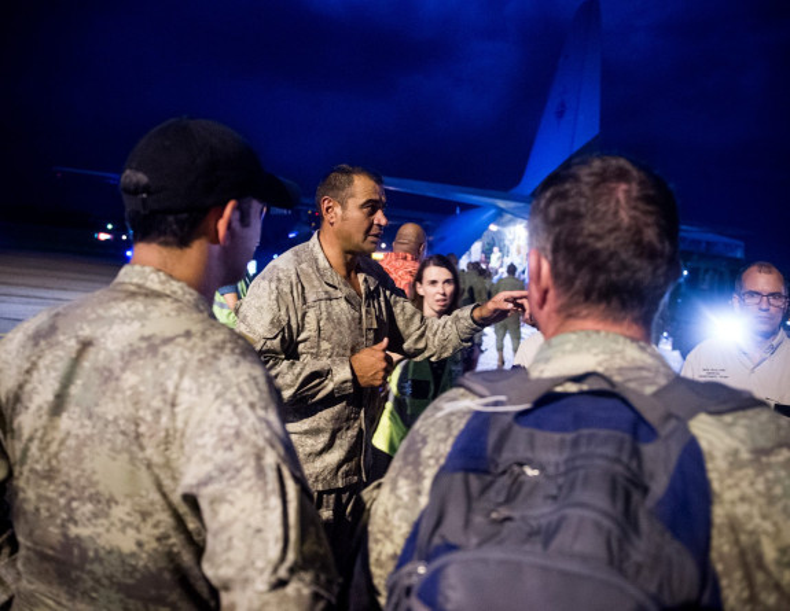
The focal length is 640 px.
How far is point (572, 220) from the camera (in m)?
0.729
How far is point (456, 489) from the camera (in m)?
0.642
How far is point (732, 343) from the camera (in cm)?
204.3
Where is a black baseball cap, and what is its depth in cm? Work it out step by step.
Pixel: (198, 170)
Endpoints: (124, 166), (296, 184)
Span in pixels = sqrt((296 - 124)**2 + (184 - 166)**2) = 173 px
True span ~ 22.6 cm
Distance = focal length * true span / span in pixels = 640 * 22.6 / 173 = 83.6 cm
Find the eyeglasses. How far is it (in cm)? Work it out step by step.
Pixel: (759, 298)
Endpoints: (739, 295), (786, 301)
Span in pixels = sqrt((786 - 739)**2 + (301 - 295)**2) = 47 px
True span ~ 14.7 cm
Distance = focal length * true span / span in pixels = 640 * 14.7 / 47 = 200.2 cm
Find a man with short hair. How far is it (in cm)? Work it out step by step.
Pixel: (344, 341)
Endpoints: (341, 569), (355, 168)
Span in pixels = sqrt((355 - 341)**2 + (569 - 168)**2) = 401 px
True span ~ 102.6 cm
Distance = focal length * true span / span in pixels = 640 * 102.6 / 401 = 163.8 cm
